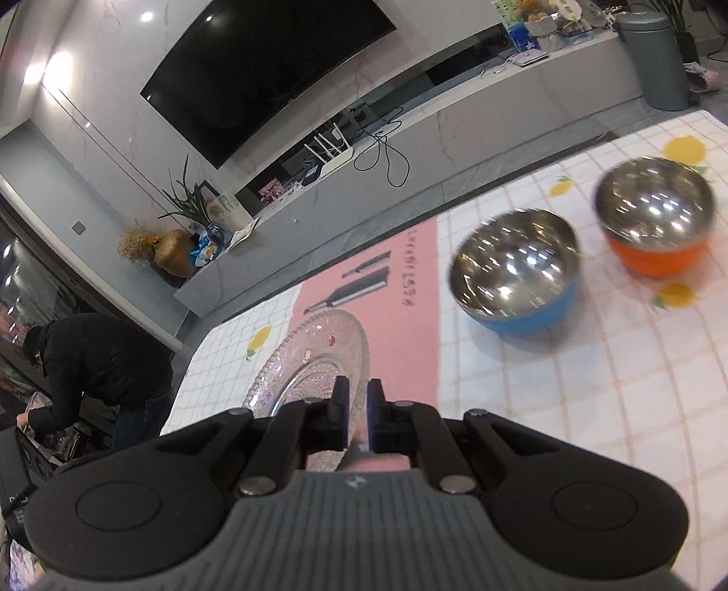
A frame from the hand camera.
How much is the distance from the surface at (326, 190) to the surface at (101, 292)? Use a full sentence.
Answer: The surface at (101, 292) lies at a distance from the surface at (326, 190) of about 1.93 m.
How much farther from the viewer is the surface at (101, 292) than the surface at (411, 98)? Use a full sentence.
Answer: Seen from the camera, the surface at (101, 292) lies further off than the surface at (411, 98) by about 0.65 m.
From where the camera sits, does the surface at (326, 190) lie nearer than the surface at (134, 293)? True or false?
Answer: True
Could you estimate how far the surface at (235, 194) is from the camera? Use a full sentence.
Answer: The z-distance from the camera to the surface at (235, 194) is 1.93 m.
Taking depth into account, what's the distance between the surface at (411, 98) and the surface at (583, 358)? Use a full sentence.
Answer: The vector from the surface at (411, 98) to the surface at (583, 358) has a length of 1.57 m.
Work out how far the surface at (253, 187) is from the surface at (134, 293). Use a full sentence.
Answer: The estimated distance from the surface at (134, 293) to the surface at (253, 187) is 1.32 m.
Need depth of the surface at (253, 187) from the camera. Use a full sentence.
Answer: From the viewpoint of this photo, the surface at (253, 187) is 1.90 m away.
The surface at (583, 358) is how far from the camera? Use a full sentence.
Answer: Measured from the camera, the surface at (583, 358) is 0.24 m away.
